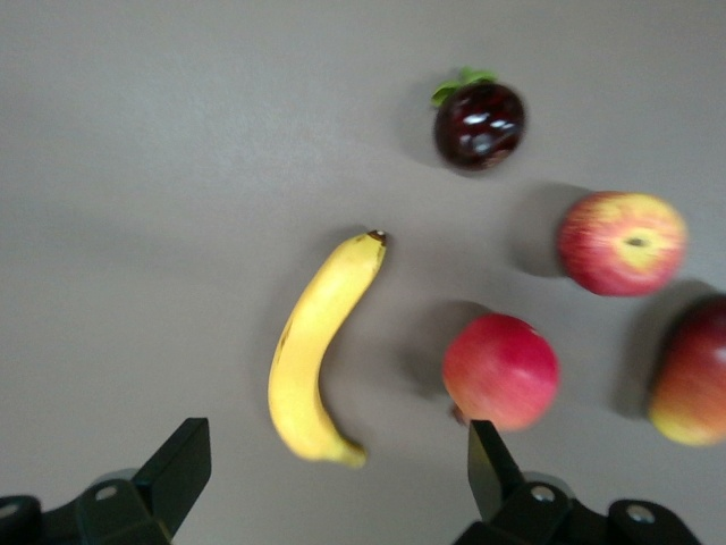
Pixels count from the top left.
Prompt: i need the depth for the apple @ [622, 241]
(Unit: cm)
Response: 27.7 centimetres.

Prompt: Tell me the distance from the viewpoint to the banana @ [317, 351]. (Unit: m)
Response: 0.322 metres.

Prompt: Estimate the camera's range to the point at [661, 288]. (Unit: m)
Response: 0.345 metres.

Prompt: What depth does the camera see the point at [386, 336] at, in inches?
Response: 14.0 inches.

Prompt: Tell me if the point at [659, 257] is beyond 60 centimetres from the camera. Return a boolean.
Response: False

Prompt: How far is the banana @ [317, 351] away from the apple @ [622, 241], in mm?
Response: 217 millimetres.

